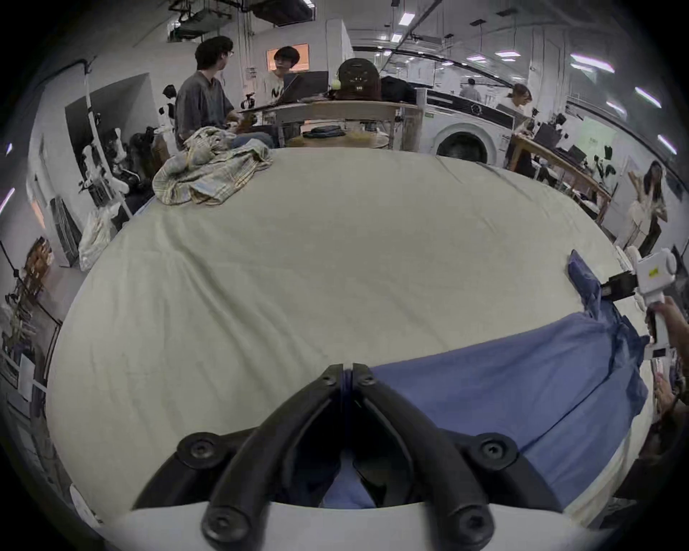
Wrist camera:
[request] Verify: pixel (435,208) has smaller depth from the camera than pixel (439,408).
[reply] No.
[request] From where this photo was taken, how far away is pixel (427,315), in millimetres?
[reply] 203
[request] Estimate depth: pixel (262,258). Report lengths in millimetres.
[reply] 256
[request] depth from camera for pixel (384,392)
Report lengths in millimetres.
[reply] 79
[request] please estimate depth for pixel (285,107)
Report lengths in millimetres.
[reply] 812
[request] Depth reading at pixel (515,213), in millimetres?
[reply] 362
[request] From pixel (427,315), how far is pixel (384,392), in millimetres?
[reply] 142
